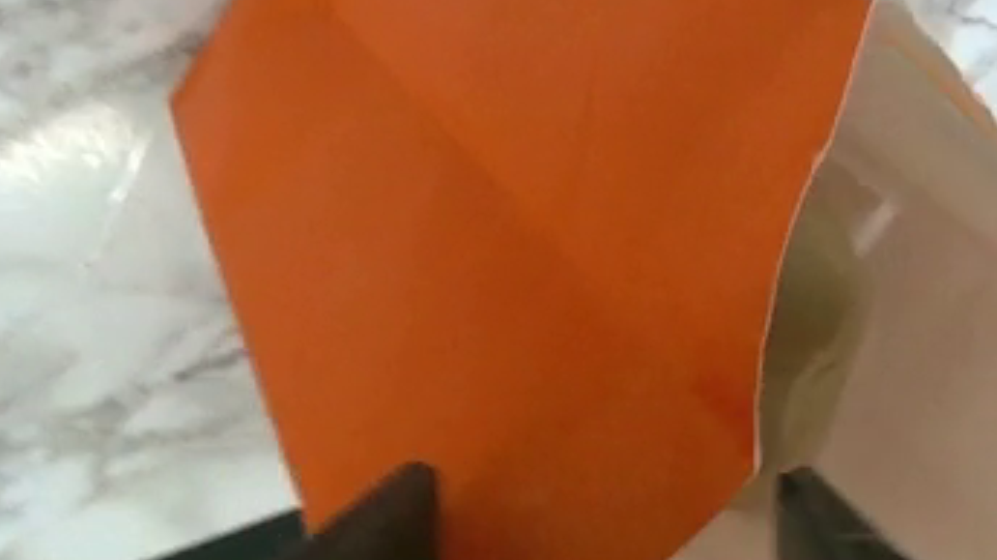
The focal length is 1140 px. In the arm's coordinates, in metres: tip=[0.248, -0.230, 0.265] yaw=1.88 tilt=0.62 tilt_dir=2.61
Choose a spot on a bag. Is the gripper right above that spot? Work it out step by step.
Bag: at (612, 216)
Going straight down, the gripper lands at: (252, 70)
Gap right in the image ~ 0.009 m
Gap up in the image ~ 0.030 m (measured parallel to the ground, though from here the point appears below the landing spot)
Image right, in the arm's axes = (cos(yaw), sin(yaw)) = (cos(1.88), sin(1.88)) = (-0.304, 0.953)
Image up, in the arm's axes = (-sin(yaw), cos(yaw)) = (-0.953, -0.304)
Move = gap right * image right + gap up * image up = 0.009 * (-0.304, 0.953) + 0.030 * (-0.953, -0.304) = (-0.031, -0.001) m
Goal = tip + move = (0.248, -0.230) + (-0.031, -0.001) = (0.217, -0.231) m
Length of the move = sqrt((-0.031)**2 + (-0.001)**2) = 0.031 m
Lined up (within 0.02 m)? 0.031 >= 0.02, so no
